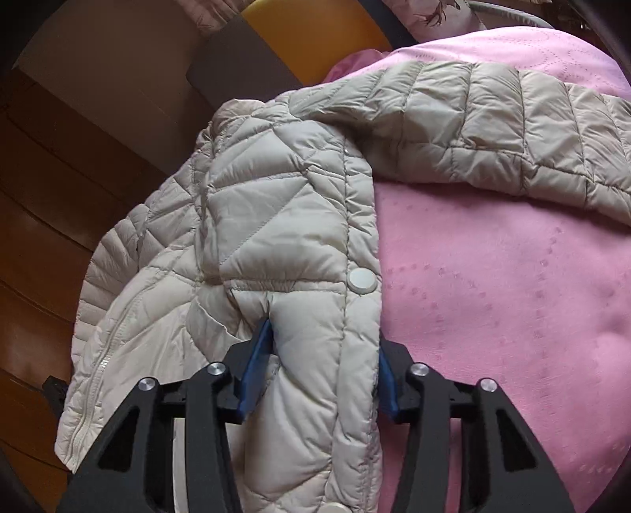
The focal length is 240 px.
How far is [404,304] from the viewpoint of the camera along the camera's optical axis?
4.41 inches

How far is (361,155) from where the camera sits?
0.141 m

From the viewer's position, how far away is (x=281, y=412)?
81mm

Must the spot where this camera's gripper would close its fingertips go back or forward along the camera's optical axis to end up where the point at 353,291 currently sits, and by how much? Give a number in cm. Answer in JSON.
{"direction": "back", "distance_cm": 3.1}

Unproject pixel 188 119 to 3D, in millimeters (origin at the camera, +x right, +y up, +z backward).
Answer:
(-773, 912, -1143)

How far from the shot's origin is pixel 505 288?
86mm

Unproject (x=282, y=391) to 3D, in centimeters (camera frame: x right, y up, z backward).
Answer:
(-1.3, -4.7, -8.6)

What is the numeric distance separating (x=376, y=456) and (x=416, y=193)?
139mm

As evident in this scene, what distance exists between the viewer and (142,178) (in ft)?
4.315

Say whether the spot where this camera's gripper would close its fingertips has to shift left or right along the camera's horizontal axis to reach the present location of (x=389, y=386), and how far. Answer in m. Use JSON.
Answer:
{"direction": "right", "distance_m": 0.023}

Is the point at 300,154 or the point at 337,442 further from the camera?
the point at 300,154

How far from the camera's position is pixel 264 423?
0.267ft

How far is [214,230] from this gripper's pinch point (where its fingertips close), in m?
0.085

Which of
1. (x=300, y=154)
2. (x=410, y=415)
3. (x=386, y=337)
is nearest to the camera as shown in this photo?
(x=410, y=415)

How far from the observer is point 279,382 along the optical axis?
88mm

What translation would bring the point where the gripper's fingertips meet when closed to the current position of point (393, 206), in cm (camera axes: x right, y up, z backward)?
(4.5, 7.4, -0.9)

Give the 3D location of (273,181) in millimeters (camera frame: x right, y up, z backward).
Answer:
(-24, 49, -130)

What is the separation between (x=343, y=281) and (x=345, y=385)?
41 mm

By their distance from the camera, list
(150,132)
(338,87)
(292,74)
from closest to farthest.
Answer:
1. (338,87)
2. (292,74)
3. (150,132)

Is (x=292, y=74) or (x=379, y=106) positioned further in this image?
(x=292, y=74)

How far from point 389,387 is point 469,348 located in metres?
0.045

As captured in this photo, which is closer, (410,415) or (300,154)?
(410,415)

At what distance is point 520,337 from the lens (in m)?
0.074

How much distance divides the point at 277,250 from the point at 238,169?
0.076 meters

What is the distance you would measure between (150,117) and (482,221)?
1.758 metres

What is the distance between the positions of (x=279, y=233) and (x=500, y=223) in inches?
4.43

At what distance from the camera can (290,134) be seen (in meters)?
0.143
